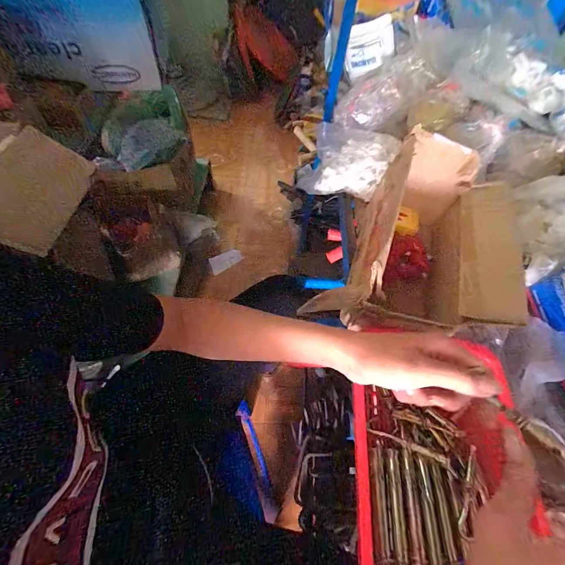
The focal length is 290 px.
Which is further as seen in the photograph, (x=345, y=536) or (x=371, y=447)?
(x=345, y=536)

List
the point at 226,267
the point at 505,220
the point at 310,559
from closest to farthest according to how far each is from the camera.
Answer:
the point at 505,220, the point at 310,559, the point at 226,267

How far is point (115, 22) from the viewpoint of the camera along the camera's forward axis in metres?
0.636

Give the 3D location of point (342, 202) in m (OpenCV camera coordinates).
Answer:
(0.243, -0.322, 1.157)

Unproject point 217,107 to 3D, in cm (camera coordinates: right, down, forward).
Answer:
(-35.7, -95.8, 157.4)

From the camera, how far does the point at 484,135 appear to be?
47.8 centimetres

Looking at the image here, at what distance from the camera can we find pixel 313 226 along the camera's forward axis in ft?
4.248

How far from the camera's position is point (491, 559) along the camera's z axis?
0.644 ft

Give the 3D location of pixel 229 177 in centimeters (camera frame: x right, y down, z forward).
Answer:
(-30.1, -59.9, 163.6)

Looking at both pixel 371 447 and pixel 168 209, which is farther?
pixel 168 209

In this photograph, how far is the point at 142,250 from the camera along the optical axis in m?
0.977

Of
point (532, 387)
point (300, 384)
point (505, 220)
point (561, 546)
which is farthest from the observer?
point (300, 384)

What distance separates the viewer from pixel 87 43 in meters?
0.637

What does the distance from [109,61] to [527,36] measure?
2.874 feet

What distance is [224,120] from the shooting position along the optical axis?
1.773m

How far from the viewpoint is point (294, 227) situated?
54.07 inches

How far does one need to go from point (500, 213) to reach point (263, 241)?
1.252 metres

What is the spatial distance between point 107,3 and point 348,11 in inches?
19.90

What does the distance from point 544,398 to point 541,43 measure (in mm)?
635

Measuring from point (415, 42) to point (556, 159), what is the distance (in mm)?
377

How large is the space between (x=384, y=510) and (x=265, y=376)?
0.842 metres

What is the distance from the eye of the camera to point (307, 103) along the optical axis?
68.93 inches

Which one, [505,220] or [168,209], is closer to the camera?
[505,220]
